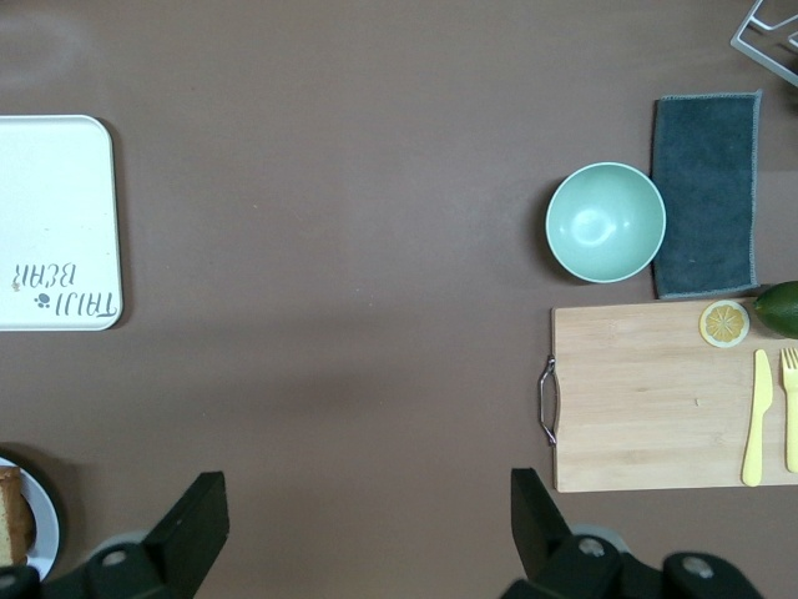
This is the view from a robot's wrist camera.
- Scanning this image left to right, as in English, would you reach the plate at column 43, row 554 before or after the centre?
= before
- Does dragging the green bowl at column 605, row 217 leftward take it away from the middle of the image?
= no
